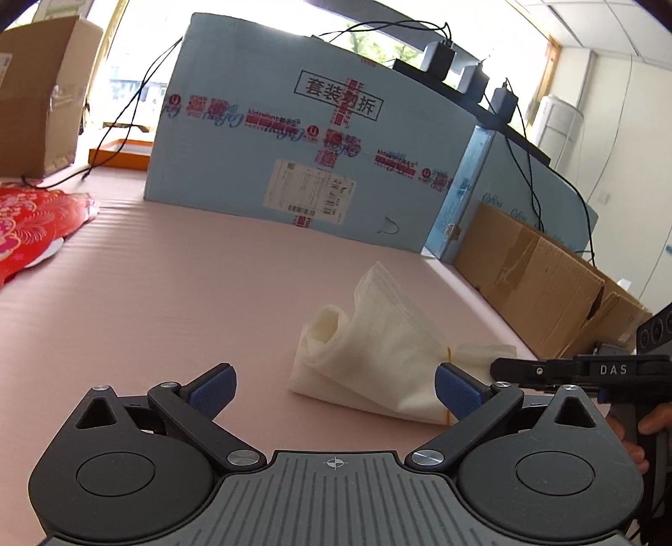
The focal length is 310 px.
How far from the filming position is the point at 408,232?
53.2cm

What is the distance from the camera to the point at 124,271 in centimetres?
23.1

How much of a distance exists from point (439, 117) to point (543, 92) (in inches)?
106.41

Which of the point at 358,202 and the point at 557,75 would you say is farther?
the point at 557,75

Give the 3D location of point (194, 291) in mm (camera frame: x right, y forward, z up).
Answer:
(-121, 248, 0)

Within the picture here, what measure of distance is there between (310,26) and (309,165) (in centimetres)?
351.5

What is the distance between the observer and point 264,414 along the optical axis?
0.561 ft

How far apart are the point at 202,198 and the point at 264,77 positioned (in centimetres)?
19.0

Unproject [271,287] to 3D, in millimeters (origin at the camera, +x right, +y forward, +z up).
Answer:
(-63, 300, 4)

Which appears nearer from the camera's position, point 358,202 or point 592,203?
point 358,202

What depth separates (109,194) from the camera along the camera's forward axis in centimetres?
35.5

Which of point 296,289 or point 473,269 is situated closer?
point 296,289

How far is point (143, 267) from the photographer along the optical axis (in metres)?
0.248

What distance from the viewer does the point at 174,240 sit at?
307mm

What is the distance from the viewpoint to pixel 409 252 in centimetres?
55.4

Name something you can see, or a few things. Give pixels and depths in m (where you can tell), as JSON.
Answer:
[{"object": "big light-blue carton", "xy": [294, 139], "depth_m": 0.399}, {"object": "white shopping bag", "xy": [378, 340]}, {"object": "pink table", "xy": [168, 273], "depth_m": 0.255}]

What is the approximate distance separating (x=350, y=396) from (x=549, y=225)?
675mm

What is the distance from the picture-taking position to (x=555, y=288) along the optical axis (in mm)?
348
